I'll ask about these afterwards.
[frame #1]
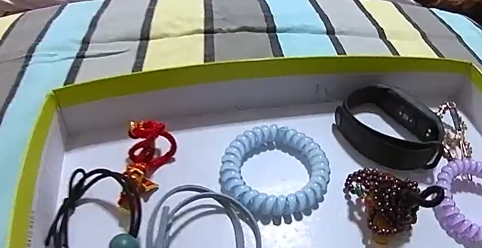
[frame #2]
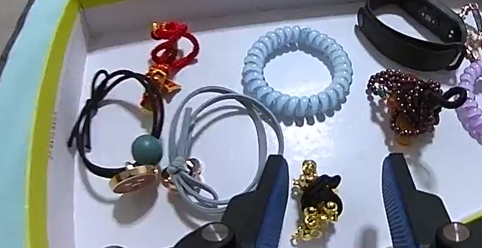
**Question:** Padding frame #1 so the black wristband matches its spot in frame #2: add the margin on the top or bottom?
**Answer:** Bottom

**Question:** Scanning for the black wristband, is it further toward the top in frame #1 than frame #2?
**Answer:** No

